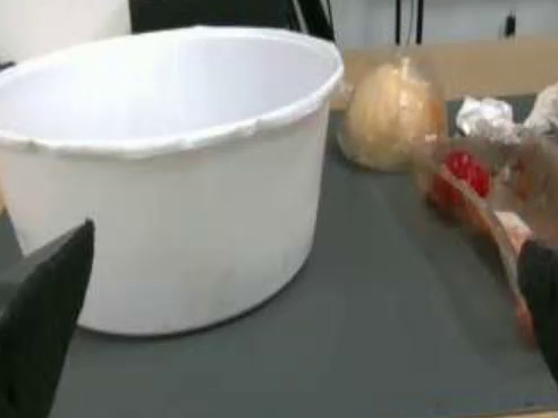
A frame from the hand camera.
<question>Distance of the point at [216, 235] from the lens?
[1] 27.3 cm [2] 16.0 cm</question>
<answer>1</answer>
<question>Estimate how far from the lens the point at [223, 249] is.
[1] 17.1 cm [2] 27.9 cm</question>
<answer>2</answer>
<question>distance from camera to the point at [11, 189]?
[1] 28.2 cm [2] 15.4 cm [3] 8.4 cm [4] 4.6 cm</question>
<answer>1</answer>
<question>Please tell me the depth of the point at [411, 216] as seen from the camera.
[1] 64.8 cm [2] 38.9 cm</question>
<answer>2</answer>
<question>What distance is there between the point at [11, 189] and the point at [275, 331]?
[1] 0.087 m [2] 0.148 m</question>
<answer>2</answer>
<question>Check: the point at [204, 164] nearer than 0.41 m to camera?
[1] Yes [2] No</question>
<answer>1</answer>
